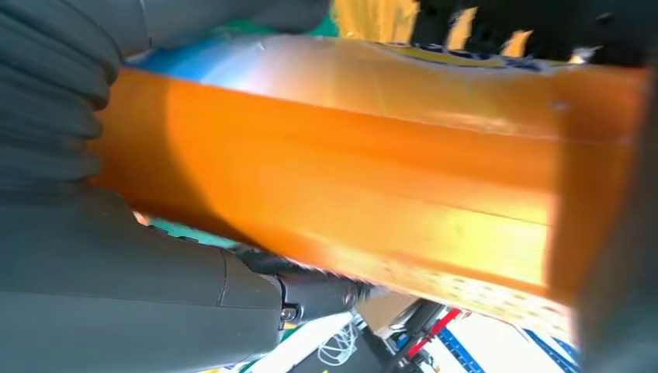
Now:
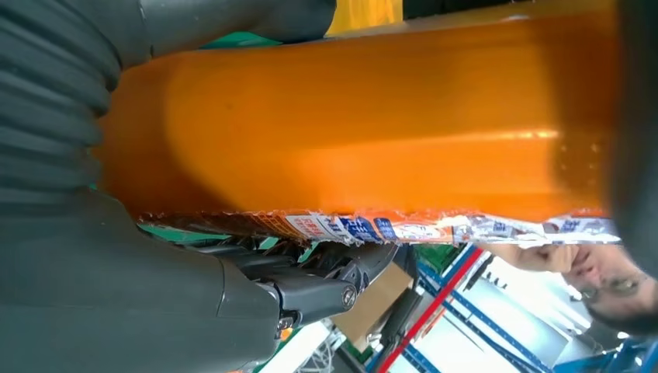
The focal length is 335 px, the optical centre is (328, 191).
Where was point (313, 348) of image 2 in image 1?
[334, 329]
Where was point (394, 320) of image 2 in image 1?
[419, 315]
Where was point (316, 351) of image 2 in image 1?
[338, 332]
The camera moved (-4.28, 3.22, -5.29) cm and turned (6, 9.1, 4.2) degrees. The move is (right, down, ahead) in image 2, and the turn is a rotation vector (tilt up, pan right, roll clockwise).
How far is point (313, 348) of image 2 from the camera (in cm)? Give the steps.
Match in image 1: (334, 329)
Lens distortion: small
With the camera's turn undone = (334, 329) rotated by (-6, -9.1, -4.2) degrees = (292, 374)
Parallax in y = 374 - 348 = 26 px
Pixels from centre = 374 - 191 = 183 px
Depth = (focal length * move down - pixels from centre * move ahead) / parallax = (335 * 3.22 - 183 * (-5.29)) / 26 = (1078.7 - (-968.07)) / 26 = 2046.77 / 26 = 78.7 cm
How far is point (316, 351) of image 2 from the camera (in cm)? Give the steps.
Match in image 1: (338, 332)
Lens distortion: small
With the camera's turn undone = (338, 332) rotated by (-6, -9.1, -4.2) degrees = (296, 377)
Parallax in y = 377 - 351 = 26 px
Pixels from centre = 377 - 191 = 186 px
Depth = (focal length * move down - pixels from centre * move ahead) / parallax = (335 * 3.22 - 186 * (-5.29)) / 26 = (1078.7 - (-983.94)) / 26 = 2062.64 / 26 = 79.3 cm
